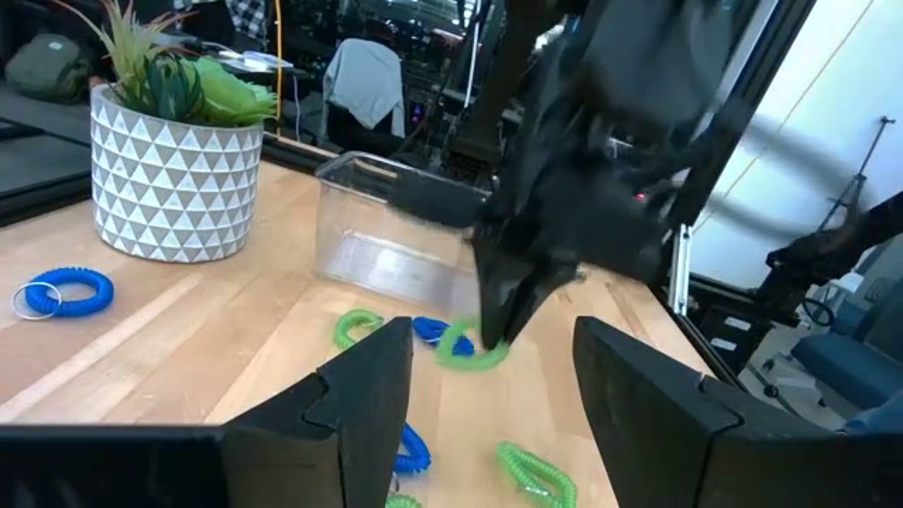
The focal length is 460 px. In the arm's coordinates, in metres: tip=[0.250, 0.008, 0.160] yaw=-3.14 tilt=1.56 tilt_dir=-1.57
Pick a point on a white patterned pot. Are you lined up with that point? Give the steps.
White patterned pot: pixel (174, 170)
Where the gripper would land if lowered straight down: below the image
Gap right in the image ~ -0.226 m
Gap up in the image ~ 0.270 m
Image right, in the arm's axes = (cos(yaw), sin(yaw)) = (cos(-3.14), sin(-3.14)) = (-1.000, -0.002)
Image up, in the arm's axes = (-sin(yaw), cos(yaw)) = (0.002, -1.000)
Move = gap right * image right + gap up * image up = -0.226 * (-1.000, -0.002) + 0.270 * (0.002, -1.000) = (0.227, -0.270) m
Target = tip + move = (0.250, 0.008) + (0.227, -0.270) = (0.477, -0.262) m
Length of the move = sqrt(0.227**2 + (-0.270)**2) = 0.353 m
Lined up (within 0.02 m)? 0.353 >= 0.02, so no
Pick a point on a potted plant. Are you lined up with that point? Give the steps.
Potted plant: pixel (179, 113)
Where the gripper would land if lowered straight down: below the image
Gap right in the image ~ -0.232 m
Gap up in the image ~ 0.280 m
Image right, in the arm's axes = (cos(yaw), sin(yaw)) = (cos(-3.14), sin(-3.14)) = (-1.000, -0.002)
Image up, in the arm's axes = (-sin(yaw), cos(yaw)) = (0.002, -1.000)
Move = gap right * image right + gap up * image up = -0.232 * (-1.000, -0.002) + 0.280 * (0.002, -1.000) = (0.233, -0.280) m
Target = tip + move = (0.250, 0.008) + (0.233, -0.280) = (0.483, -0.272) m
Length of the move = sqrt(0.233**2 + (-0.280)**2) = 0.364 m
Lined up (within 0.02 m)? 0.364 >= 0.02, so no
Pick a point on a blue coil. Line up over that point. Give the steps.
Blue coil: pixel (58, 277)
Where the gripper would land if lowered straight down: below the image
Gap right in the image ~ -0.265 m
Gap up in the image ~ 0.208 m
Image right, in the arm's axes = (cos(yaw), sin(yaw)) = (cos(-3.14), sin(-3.14)) = (-1.000, -0.002)
Image up, in the arm's axes = (-sin(yaw), cos(yaw)) = (0.002, -1.000)
Move = gap right * image right + gap up * image up = -0.265 * (-1.000, -0.002) + 0.208 * (0.002, -1.000) = (0.265, -0.207) m
Target = tip + move = (0.250, 0.008) + (0.265, -0.207) = (0.515, -0.199) m
Length of the move = sqrt(0.265**2 + (-0.207)**2) = 0.336 m
Lined up before the move (within 0.02 m)? 0.336 >= 0.02, so no
